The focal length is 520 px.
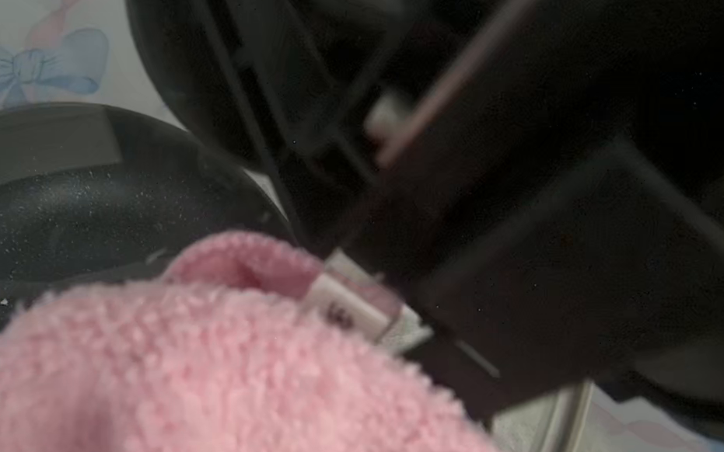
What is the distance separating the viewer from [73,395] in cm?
5.6

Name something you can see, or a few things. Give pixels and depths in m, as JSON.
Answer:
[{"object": "dark speckled frying pan", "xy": [47, 212], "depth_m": 0.373}]

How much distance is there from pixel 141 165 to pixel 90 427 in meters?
0.40

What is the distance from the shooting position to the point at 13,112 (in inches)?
13.99

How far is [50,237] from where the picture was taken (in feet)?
1.22

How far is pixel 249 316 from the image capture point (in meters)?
0.07

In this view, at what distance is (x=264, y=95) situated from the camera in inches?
3.21

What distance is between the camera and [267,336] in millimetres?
66

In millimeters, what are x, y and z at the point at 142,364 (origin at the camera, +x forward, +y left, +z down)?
(58, 26, 16)

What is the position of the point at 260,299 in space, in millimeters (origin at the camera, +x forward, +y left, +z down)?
(71, 14, 9)

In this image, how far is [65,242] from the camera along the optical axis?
38.0 centimetres

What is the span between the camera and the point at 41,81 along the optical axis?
42.6 cm
